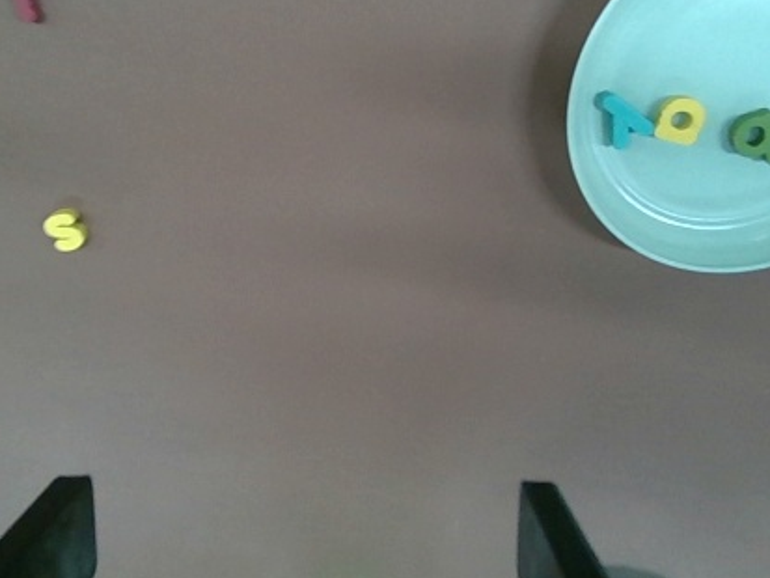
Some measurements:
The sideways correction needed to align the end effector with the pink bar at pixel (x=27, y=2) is 162 millimetres to the left.
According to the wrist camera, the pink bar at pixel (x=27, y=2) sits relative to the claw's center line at 155 millimetres up.
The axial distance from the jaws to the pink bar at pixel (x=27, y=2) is 233 millimetres.
